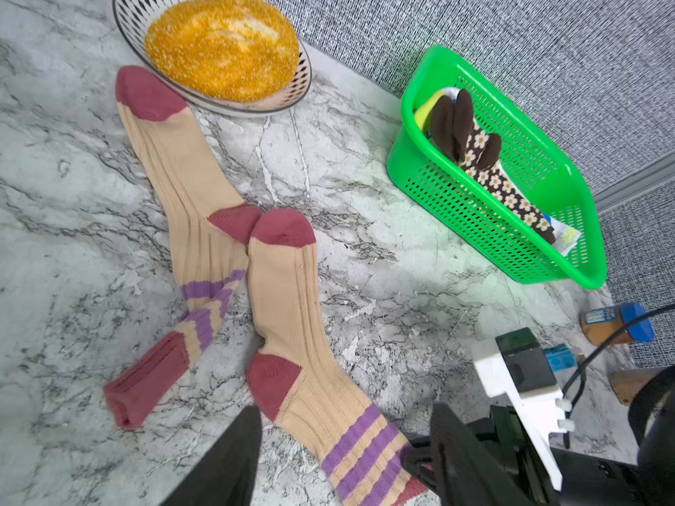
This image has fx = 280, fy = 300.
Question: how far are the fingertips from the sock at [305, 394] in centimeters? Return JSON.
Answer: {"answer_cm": 16.1}

